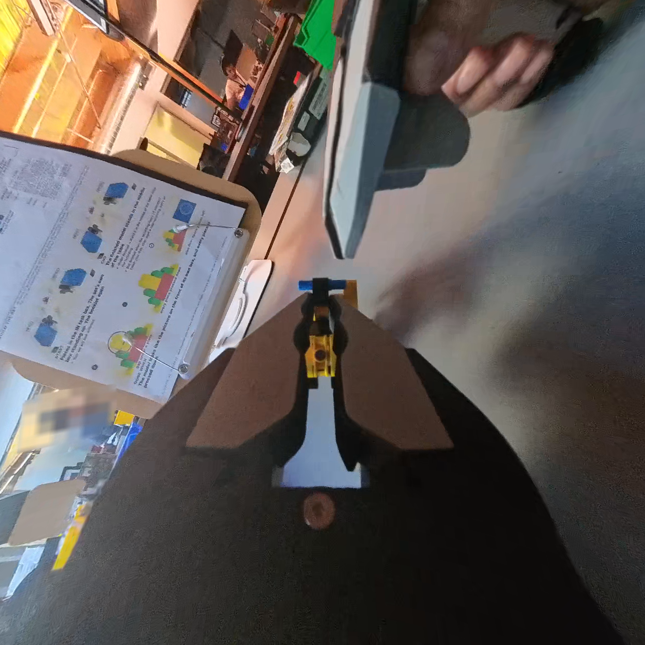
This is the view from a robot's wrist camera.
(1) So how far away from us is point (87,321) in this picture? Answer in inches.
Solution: Around 13.9 inches.
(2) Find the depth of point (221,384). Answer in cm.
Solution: That's 8.0 centimetres.
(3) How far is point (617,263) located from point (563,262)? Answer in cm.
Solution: Somewhere around 1.6 centimetres.
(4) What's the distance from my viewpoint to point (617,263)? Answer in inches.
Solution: Its depth is about 4.0 inches.
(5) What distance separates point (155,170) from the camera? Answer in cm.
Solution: The camera is 38.7 centimetres from point (155,170).
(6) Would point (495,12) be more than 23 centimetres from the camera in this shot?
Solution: No
